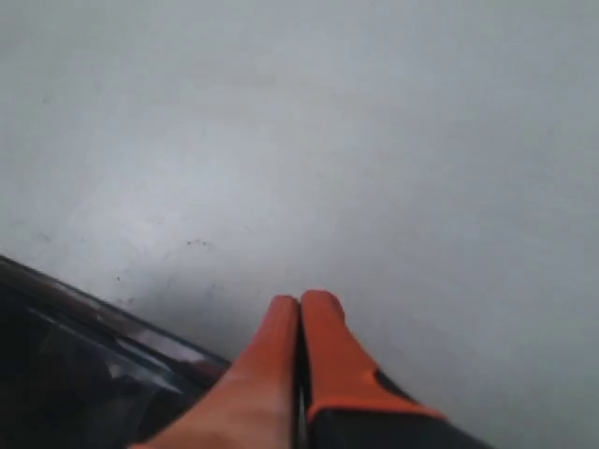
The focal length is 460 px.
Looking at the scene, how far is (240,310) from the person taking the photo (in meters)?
0.24

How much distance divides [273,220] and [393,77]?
104 mm

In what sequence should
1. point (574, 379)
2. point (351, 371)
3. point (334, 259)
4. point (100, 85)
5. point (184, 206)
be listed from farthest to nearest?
point (100, 85), point (184, 206), point (334, 259), point (574, 379), point (351, 371)

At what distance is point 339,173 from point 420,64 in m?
0.07

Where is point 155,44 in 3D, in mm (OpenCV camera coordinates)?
(-105, -118, 343)

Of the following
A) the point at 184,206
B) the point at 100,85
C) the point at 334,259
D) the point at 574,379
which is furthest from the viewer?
the point at 100,85

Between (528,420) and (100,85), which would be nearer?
(528,420)

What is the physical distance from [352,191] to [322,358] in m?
0.17

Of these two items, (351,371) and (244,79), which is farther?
(244,79)

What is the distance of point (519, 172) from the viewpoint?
0.712 feet

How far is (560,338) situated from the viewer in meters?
0.19

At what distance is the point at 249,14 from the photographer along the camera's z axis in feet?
1.04

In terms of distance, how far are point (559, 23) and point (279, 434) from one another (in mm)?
253

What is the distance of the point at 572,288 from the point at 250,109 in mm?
196

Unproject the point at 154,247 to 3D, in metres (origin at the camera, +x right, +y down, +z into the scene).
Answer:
(-0.087, 0.026, 0.279)

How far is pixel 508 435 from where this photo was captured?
0.603 feet

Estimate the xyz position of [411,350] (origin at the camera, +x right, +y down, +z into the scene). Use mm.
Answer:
(51, 65, 207)

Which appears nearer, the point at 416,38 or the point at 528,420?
the point at 528,420

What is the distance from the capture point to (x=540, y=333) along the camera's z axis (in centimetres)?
19.2

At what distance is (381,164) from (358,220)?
0.03m

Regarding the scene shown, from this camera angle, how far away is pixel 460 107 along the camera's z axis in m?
0.24

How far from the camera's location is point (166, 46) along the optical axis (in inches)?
13.31

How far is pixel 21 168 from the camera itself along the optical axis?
1.142ft
